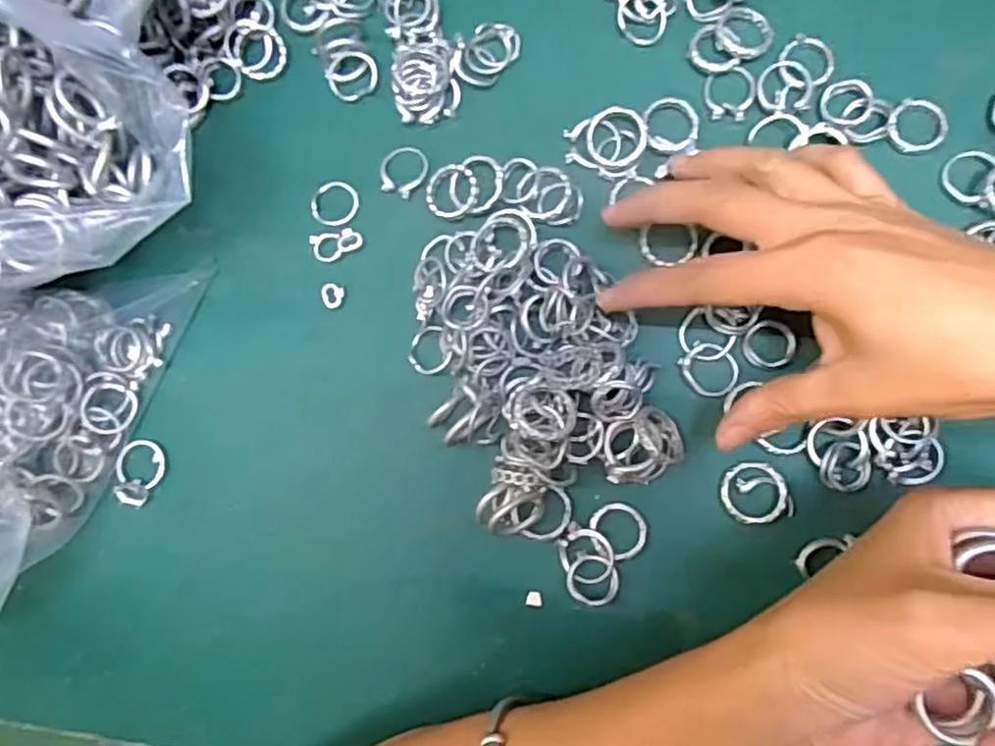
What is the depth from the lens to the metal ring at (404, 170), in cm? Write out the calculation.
Opposite edges: (404, 146), (404, 199)
Physical span across the line of sight ≈ 2.3 cm
Span in pixels = 199 − 146 = 53 px
Focal length ≈ 670 px
Depth = focal length × physical span ÷ span in pixels = 670 × 2.3 ÷ 53 = 29.1 cm
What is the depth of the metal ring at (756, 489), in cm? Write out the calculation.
Opposite edges: (718, 495), (791, 495)
Physical span across the line of sight ≈ 2.9 cm
Span in pixels = 791 − 718 = 73 px
Depth = focal length × physical span ÷ span in pixels = 670 × 2.9 ÷ 73 = 26.6 cm
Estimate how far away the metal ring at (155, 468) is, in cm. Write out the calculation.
Opposite edges: (139, 439), (139, 507)
Physical span across the line of sight ≈ 3.0 cm
Span in pixels = 507 − 439 = 68 px
Depth = focal length × physical span ÷ span in pixels = 670 × 3.0 ÷ 68 = 29.6 cm
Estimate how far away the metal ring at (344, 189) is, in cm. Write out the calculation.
Opposite edges: (310, 203), (360, 203)
Physical span across the line of sight ≈ 2.2 cm
Span in pixels = 360 − 310 = 50 px
Depth = focal length × physical span ÷ span in pixels = 670 × 2.2 ÷ 50 = 29.5 cm
